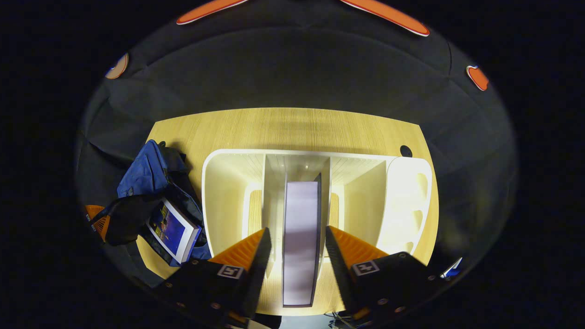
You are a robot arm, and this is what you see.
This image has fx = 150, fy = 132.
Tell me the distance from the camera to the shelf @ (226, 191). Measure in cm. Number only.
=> 24.9
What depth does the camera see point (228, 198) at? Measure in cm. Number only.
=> 26.3
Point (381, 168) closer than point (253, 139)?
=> yes
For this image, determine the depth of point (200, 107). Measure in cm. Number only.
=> 36.2
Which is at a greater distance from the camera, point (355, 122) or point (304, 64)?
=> point (355, 122)
